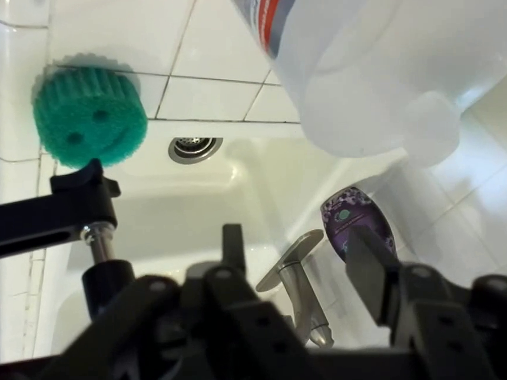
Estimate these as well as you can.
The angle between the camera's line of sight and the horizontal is 29°.
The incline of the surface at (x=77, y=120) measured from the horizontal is 5°.
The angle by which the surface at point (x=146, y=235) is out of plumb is 1°.
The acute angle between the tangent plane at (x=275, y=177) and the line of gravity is 1°.
